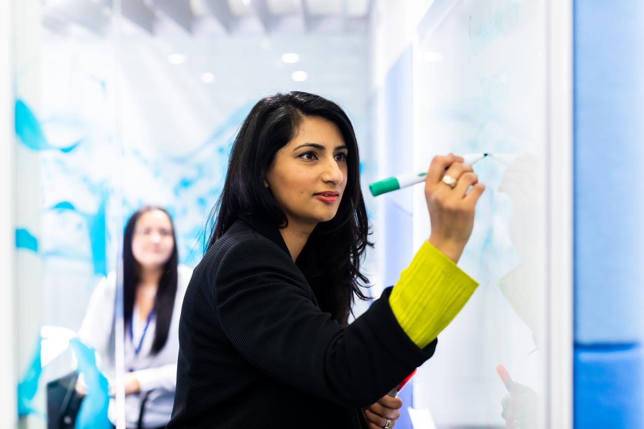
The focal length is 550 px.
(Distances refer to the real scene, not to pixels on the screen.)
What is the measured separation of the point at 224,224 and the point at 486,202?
46 cm

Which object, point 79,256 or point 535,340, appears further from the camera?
point 79,256

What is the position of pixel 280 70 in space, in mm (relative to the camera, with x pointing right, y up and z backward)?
(-192, 672, -2592)

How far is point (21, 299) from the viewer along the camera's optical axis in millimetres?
1521

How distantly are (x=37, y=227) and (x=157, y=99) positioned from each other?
1.11 m

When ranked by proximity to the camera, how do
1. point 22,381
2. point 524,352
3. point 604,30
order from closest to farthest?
point 604,30 < point 524,352 < point 22,381

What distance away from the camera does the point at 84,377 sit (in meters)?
1.93

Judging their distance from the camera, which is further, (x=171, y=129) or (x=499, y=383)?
(x=171, y=129)

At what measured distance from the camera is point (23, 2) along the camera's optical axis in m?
1.49

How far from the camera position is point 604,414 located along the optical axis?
635 mm

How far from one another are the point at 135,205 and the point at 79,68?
79 centimetres

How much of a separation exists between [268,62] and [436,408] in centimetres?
178

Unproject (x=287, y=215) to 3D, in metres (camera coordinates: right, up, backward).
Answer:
(-0.06, 0.00, -0.97)

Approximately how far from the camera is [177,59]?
250 centimetres

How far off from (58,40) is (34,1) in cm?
20

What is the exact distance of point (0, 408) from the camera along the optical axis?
1485 millimetres

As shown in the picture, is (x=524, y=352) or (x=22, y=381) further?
(x=22, y=381)

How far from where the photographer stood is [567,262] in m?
0.62

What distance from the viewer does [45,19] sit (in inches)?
63.2

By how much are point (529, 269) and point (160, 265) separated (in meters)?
2.03

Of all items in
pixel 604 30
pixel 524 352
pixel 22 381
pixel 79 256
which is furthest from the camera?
pixel 79 256

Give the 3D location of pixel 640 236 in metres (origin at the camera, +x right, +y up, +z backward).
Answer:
(0.36, -0.02, -0.62)

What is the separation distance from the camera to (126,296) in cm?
242
